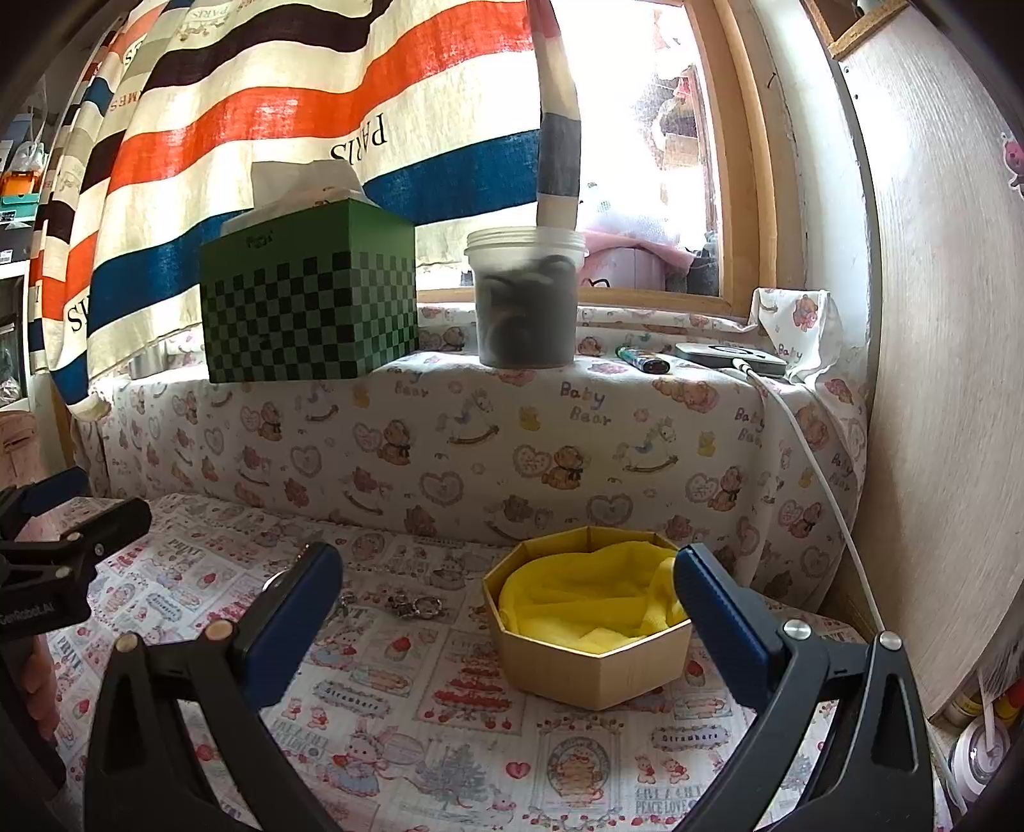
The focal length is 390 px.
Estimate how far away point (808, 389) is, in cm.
23.8
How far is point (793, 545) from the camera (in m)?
0.275
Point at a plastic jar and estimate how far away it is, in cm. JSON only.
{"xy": [524, 270], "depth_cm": 26.2}
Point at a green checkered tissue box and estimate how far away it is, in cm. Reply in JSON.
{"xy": [311, 293], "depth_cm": 24.6}
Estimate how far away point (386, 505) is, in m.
0.321
